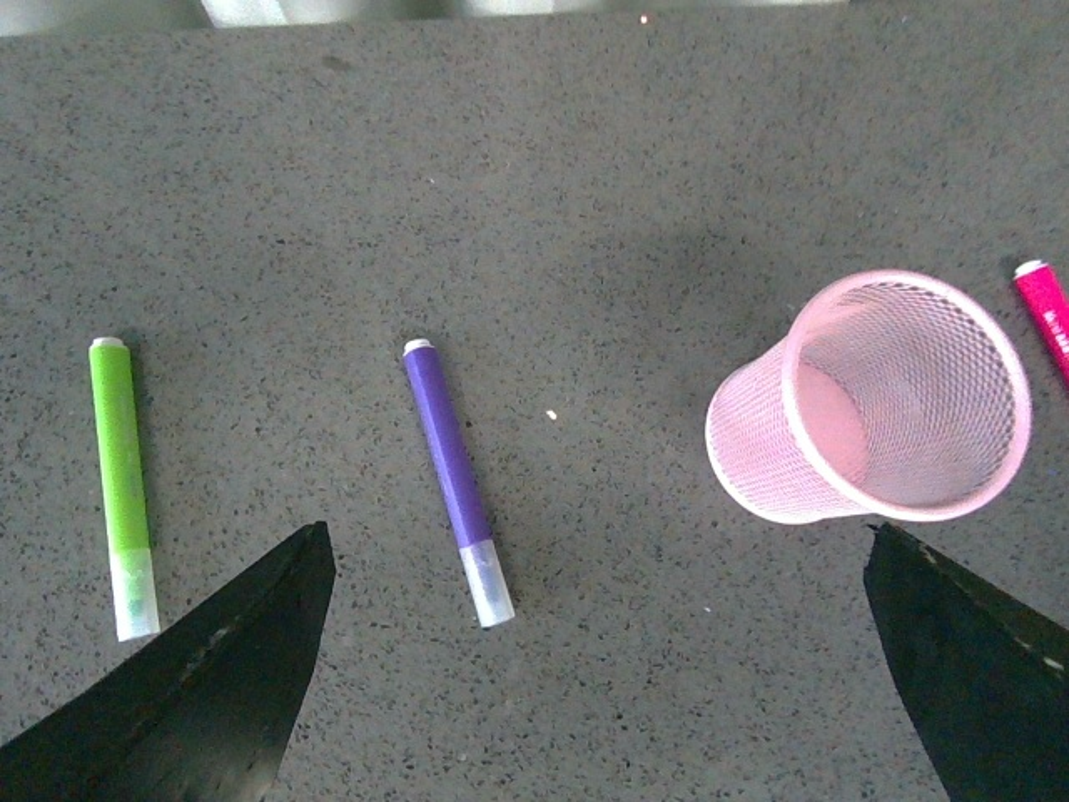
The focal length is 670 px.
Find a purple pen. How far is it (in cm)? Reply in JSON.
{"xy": [488, 585], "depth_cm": 28.2}
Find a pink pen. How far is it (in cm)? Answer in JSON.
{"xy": [1038, 283], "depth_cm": 35.5}
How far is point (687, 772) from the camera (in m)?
0.280
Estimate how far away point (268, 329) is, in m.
0.314
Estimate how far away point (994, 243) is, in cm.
36.6
